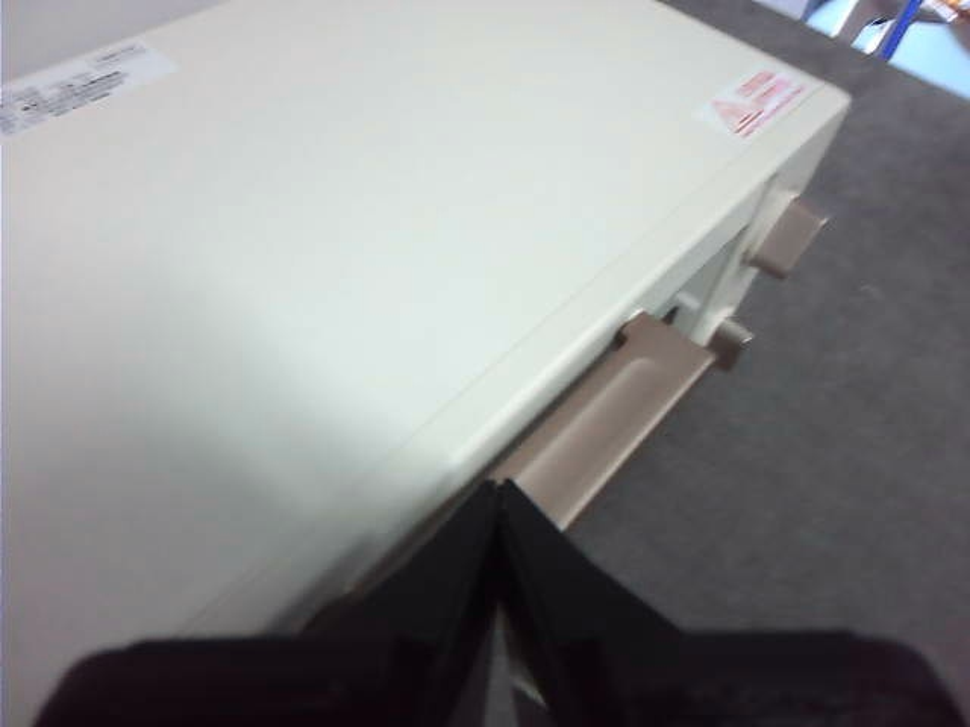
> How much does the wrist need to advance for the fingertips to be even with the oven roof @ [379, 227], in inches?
Roughly 4.2 in.
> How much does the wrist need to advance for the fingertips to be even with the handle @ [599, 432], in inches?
Roughly 2.7 in.
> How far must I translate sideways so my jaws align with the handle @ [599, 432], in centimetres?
Estimate: 2.8 cm right.
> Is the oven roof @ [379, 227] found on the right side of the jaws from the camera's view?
No.
